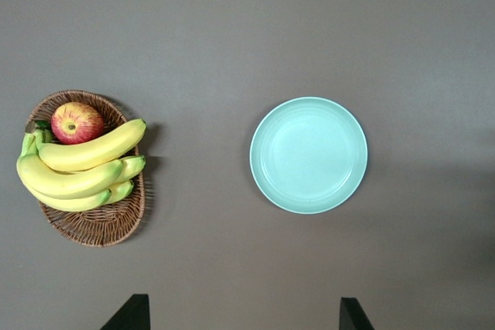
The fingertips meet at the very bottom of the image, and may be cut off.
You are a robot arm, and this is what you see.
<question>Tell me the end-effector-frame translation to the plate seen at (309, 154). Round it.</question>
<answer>right: 0.09 meters, up: 0.09 meters, forward: 0.41 meters</answer>
